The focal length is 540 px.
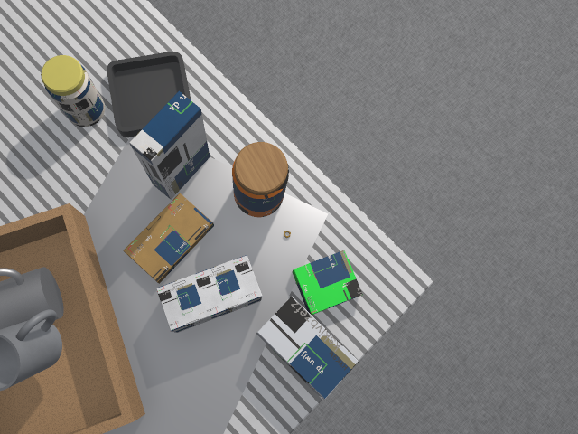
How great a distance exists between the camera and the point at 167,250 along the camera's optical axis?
78.0 cm

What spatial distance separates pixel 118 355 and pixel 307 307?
0.876 ft

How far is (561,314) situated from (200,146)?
1463 millimetres

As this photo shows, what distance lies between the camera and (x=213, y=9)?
191.3cm

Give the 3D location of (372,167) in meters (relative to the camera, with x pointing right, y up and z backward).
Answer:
(0.280, 0.165, -1.820)

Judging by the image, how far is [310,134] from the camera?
183.1 centimetres

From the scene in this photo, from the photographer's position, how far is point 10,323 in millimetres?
697

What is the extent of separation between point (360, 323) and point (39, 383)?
0.46 meters

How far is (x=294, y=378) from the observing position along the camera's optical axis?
0.78m

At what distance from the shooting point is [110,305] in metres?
0.77

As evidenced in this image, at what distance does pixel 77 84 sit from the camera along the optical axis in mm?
727

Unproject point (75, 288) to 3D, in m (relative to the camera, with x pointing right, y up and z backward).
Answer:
(-0.309, -0.104, -0.775)

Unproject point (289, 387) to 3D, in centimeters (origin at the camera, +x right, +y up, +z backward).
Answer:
(0.1, -24.3, -77.3)

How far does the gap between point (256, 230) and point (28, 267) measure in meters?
0.34

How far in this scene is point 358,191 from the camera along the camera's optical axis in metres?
1.80

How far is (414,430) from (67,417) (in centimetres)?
118.8

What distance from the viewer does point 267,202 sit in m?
0.74

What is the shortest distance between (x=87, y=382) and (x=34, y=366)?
118mm
